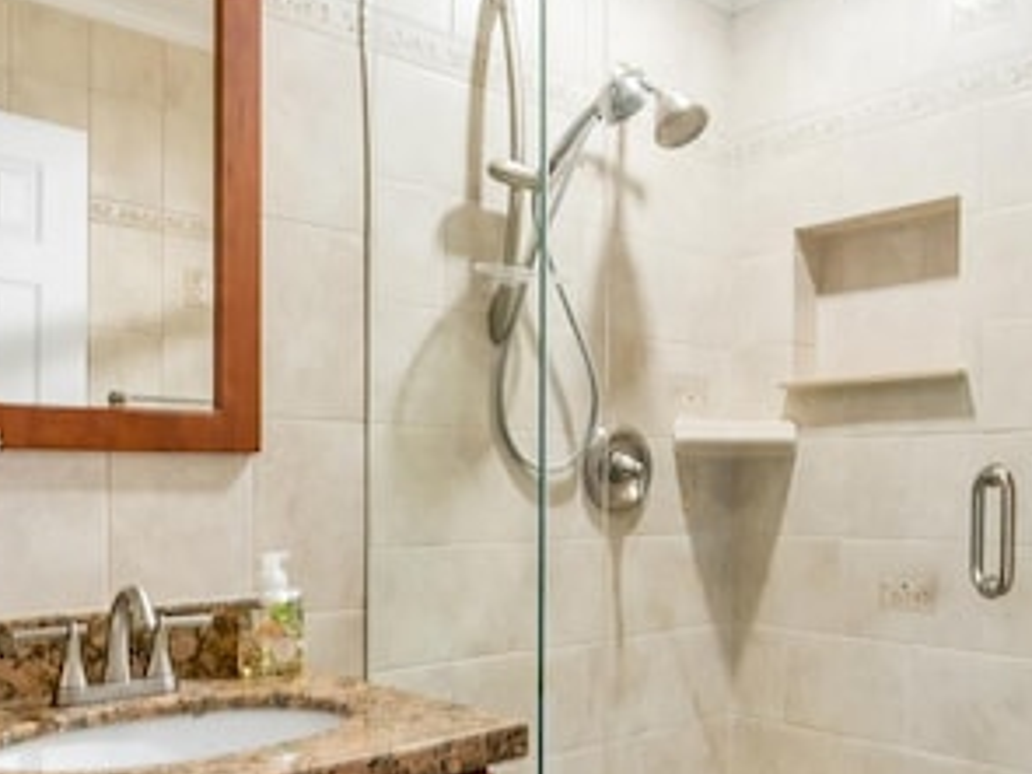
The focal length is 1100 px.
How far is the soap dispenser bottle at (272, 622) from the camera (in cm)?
161.8
